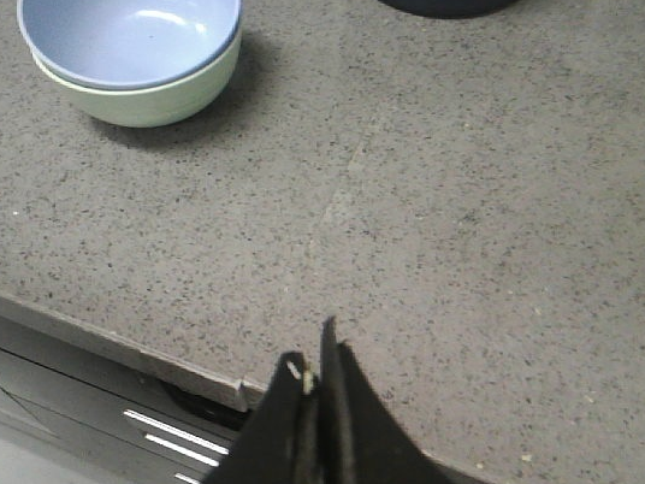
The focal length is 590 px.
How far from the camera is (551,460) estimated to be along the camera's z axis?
0.272 meters

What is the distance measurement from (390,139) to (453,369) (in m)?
0.159

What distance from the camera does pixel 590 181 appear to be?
0.364 m

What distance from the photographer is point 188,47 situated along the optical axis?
414 mm

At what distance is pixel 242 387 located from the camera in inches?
11.60

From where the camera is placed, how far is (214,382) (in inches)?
11.63

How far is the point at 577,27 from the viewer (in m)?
0.447

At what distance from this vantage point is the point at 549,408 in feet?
0.937

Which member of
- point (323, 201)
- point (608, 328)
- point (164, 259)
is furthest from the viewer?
point (323, 201)

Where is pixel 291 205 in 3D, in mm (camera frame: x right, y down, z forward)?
(-19, -22, 356)

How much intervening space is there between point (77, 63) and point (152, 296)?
0.579ft

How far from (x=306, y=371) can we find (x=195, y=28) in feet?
1.214

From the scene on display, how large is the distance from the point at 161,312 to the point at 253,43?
0.228 meters

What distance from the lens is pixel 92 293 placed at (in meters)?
0.323

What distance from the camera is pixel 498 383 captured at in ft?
0.961

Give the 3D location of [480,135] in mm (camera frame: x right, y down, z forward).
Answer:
(103, -70, 386)

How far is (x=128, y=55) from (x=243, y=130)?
0.104 metres

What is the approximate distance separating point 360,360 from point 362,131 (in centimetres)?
16.1

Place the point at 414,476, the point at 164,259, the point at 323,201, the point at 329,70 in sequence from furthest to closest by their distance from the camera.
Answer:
the point at 329,70 → the point at 323,201 → the point at 164,259 → the point at 414,476

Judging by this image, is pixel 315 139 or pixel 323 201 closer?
pixel 323 201

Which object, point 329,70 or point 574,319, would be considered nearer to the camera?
point 574,319

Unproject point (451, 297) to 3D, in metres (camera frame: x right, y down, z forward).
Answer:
(0.070, 0.030, 0.319)

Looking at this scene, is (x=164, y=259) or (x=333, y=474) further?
(x=164, y=259)
